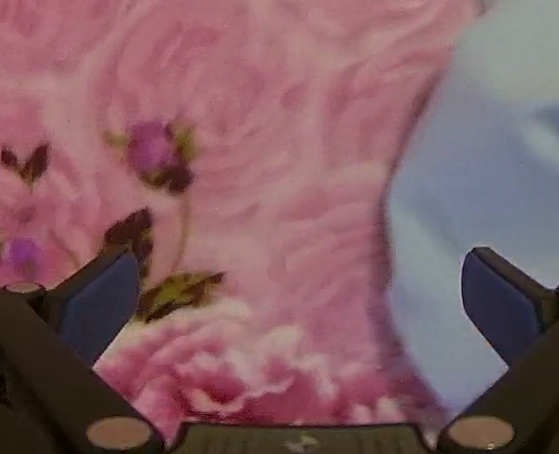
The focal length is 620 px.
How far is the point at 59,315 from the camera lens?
108 mm

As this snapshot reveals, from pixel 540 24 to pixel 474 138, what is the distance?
8.1cm

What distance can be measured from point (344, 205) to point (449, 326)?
90mm

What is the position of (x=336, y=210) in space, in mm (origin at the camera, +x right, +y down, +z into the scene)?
(31, -9, 336)

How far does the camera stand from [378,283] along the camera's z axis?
1.087 feet

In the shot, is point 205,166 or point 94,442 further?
point 205,166

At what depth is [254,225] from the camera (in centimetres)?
32.8

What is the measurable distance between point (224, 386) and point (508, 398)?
25.3cm

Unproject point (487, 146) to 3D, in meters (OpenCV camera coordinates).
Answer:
(0.100, -0.037, 0.286)

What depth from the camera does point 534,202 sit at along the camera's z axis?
0.29m

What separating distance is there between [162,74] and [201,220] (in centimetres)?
8.6

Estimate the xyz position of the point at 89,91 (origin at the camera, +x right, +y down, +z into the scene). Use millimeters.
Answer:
(-107, -72, 328)

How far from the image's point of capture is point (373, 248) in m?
0.33

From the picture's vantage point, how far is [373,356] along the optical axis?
0.32 m

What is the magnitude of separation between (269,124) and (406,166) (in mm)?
79

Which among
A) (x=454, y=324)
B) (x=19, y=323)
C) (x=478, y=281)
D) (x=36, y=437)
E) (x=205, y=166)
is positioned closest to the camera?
(x=36, y=437)

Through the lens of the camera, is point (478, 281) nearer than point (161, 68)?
Yes

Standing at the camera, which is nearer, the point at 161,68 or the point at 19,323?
the point at 19,323

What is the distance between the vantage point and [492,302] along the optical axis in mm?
123

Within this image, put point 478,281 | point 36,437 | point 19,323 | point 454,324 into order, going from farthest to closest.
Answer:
1. point 454,324
2. point 478,281
3. point 19,323
4. point 36,437

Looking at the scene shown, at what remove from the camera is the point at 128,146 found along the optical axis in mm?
326

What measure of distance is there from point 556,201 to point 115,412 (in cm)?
26.6

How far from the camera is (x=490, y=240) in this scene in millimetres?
293
